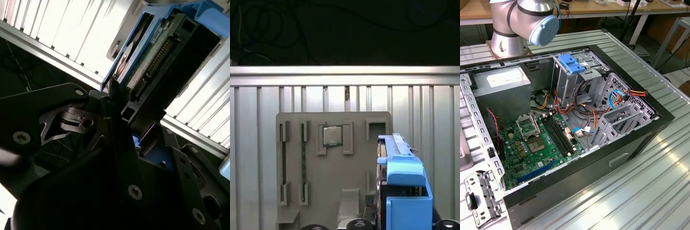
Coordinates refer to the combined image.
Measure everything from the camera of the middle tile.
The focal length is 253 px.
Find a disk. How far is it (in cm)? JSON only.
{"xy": [402, 201], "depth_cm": 10.5}
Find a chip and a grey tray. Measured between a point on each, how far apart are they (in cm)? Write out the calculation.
Chip: at (332, 135), depth ≈ 45.2 cm
Grey tray: at (318, 176), depth ≈ 45.7 cm
Offset across the image ≈ 7.8 cm
Depth offset = 45.7 − 45.2 = 0.5 cm
Straight-line distance = √(offset across the image² + depth offset²) = √(7.8² + 0.5²) = 7.8 cm
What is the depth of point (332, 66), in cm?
46.7
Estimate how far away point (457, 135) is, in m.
0.49
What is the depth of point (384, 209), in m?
0.11
